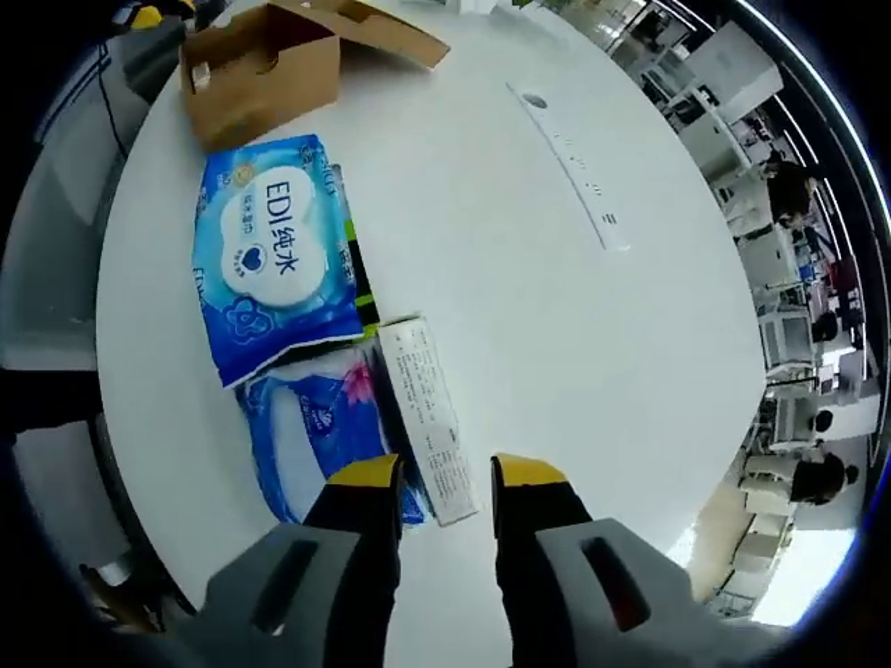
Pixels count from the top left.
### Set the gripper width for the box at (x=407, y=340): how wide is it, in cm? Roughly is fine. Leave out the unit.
3

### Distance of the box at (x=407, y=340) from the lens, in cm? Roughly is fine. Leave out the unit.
15

